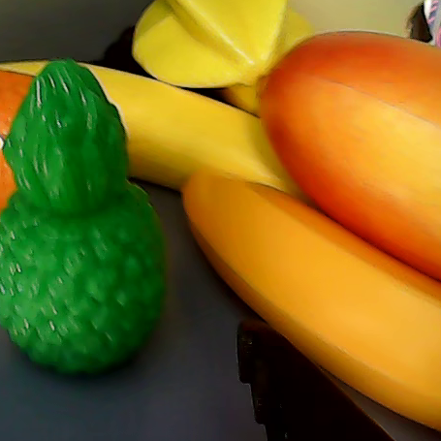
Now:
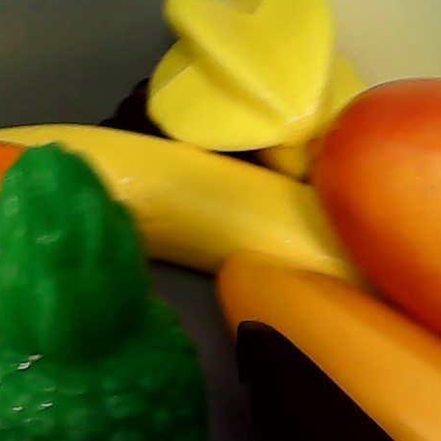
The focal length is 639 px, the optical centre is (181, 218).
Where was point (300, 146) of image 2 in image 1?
[254, 85]
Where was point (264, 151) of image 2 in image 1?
[226, 90]
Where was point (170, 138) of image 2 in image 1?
[149, 76]
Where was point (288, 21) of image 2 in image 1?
out of view
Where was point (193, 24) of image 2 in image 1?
out of view
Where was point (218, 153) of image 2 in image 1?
[188, 90]
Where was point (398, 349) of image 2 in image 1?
[312, 230]
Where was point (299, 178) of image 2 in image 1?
[252, 112]
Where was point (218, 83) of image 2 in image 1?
[191, 31]
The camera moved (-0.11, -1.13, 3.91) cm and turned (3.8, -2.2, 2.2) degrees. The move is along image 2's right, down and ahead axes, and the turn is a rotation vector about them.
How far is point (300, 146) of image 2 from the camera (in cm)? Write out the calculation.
Match in image 1: (254, 85)
Lens distortion: small
Without the rotation = (254, 85) rotated by (-3.8, 2.2, -2.2) degrees = (274, 125)
Parallax in x = 274 - 300 = -26 px
Pixels from centre = 274 - 181 = 93 px
Depth = (focal length × move right - pixels from centre × move ahead) / parallax = (639 × (-0.11) - 93 × 3.91) / (-26) = (-70.29 - 363.63) / (-26) = -433.92 / (-26) = 16.7 cm
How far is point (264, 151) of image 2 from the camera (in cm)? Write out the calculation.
Match in image 1: (226, 90)
Lens distortion: small
Without the rotation = (226, 90) rotated by (-3.8, 2.2, -2.2) degrees = (246, 131)
Parallax in y = 131 - 151 = -20 px
Pixels from centre = 131 - 218 = -87 px
Depth = (focal length × move down - pixels from centre × move ahead) / parallax = (639 × (-1.13) - (-87) × 3.91) / (-20) = (-722.07 - (-340.17)) / (-20) = -381.9 / (-20) = 19.1 cm
